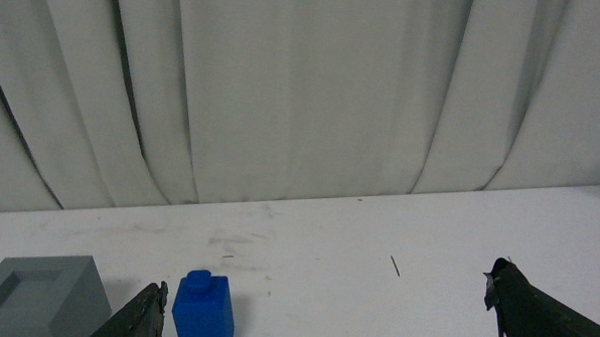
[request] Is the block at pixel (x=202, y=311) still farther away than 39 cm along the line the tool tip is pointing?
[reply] no
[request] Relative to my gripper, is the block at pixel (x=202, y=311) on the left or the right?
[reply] left
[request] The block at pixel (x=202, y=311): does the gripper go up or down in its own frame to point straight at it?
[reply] down
